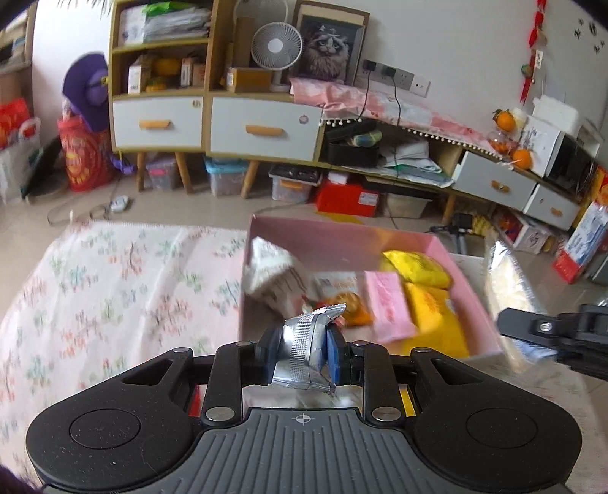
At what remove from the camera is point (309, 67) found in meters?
0.92

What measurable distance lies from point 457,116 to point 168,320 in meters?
1.37

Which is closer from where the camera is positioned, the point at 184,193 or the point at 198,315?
the point at 198,315

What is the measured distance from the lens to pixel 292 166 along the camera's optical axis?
987mm

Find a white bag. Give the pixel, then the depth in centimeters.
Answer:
[274, 277], 24.6 centimeters

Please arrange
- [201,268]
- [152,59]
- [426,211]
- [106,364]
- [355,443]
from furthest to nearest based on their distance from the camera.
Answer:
[426,211]
[152,59]
[201,268]
[106,364]
[355,443]

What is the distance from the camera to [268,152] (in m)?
0.91

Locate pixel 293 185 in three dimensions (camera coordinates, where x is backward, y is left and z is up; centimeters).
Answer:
(-102.3, 4.0, 28.9)

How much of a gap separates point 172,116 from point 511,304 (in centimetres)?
100.6

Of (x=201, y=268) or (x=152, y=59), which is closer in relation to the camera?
(x=201, y=268)

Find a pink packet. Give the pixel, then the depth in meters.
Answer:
[390, 304], 0.263 meters

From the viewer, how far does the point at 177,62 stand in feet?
2.54

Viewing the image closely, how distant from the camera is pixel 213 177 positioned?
98.5 cm

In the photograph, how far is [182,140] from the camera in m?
0.85

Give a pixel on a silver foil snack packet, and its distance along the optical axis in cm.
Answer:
(306, 352), 12.9 cm

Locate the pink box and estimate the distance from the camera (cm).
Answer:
(342, 238), 35.1 cm

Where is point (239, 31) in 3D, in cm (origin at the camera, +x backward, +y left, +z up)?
(-70.4, 21.9, 78.5)

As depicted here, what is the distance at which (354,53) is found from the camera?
876 millimetres

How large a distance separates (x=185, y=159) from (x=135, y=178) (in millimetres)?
303

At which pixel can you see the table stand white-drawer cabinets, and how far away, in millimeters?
(213, 125), 826 millimeters

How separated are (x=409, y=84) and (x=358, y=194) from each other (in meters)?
0.57

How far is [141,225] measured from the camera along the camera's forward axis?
347 millimetres

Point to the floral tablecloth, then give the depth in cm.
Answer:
(114,289), 26.2 cm
